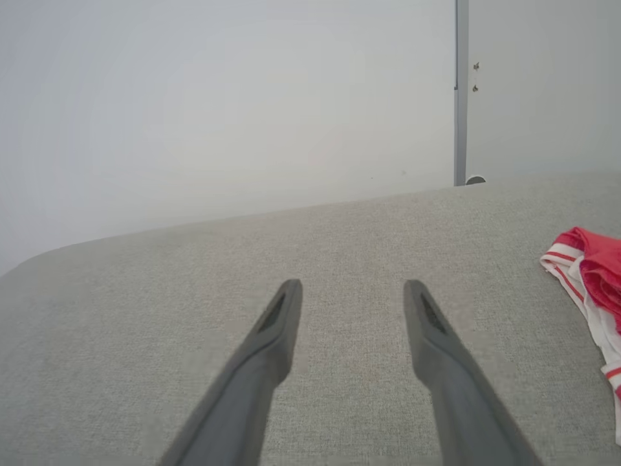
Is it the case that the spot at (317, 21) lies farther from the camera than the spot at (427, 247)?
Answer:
Yep.
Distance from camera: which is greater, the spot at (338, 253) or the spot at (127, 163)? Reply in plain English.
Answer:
Of the spot at (338, 253) and the spot at (127, 163), the more distant from the viewpoint is the spot at (127, 163).
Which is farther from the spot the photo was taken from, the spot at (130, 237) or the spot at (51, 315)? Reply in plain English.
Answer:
Depth comparison of the spot at (130, 237) and the spot at (51, 315): the farther is the spot at (130, 237).
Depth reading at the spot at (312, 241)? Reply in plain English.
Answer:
The camera sees the spot at (312, 241) at a depth of 38.6 cm.
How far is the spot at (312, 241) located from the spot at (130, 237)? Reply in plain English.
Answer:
distance from the spot at (312, 241) to the spot at (130, 237) is roughly 36.5 cm
